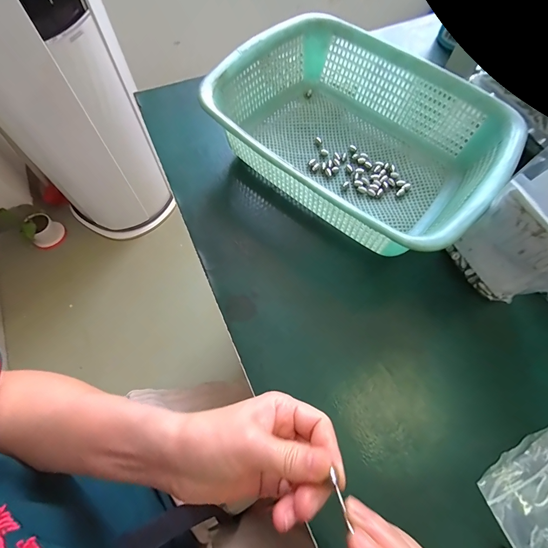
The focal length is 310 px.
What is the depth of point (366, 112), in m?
0.303
